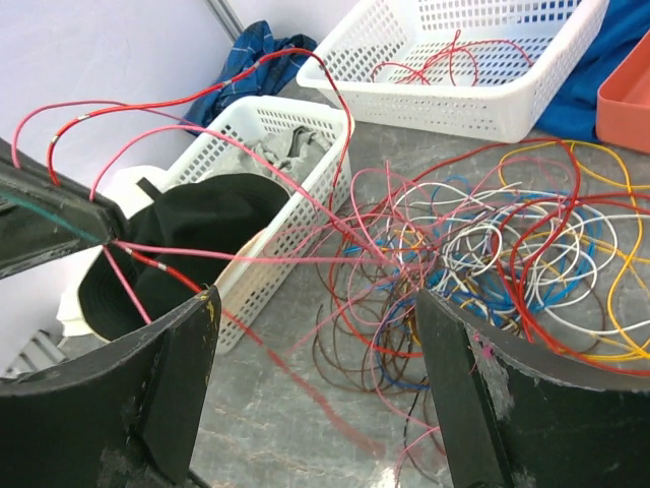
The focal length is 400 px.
My fingers vs the orange tray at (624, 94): how far apart, left to right?
Options: right 315 mm | left 315 mm
Answer: right 315 mm
What is the remaining forward travel for the fingers to reach the orange tray?
Options: 1087 mm | 2074 mm | 570 mm | 299 mm
Answer: 299 mm
